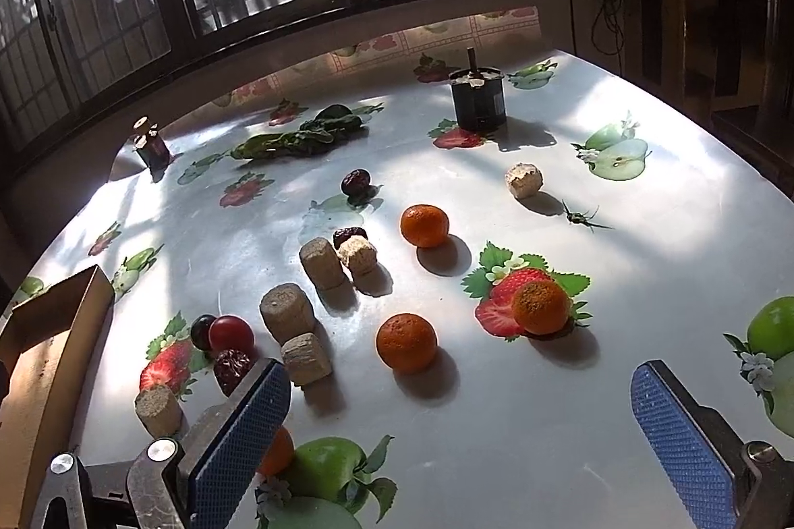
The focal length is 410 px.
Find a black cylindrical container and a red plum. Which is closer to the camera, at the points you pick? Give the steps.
Black cylindrical container: at (478, 99), depth ≈ 43.1 cm
Red plum: at (231, 333), depth ≈ 23.4 cm
Compare the depths: 23.4 < 43.1
Answer: red plum
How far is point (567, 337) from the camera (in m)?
0.22
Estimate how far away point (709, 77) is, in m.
1.11
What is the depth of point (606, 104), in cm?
41.2
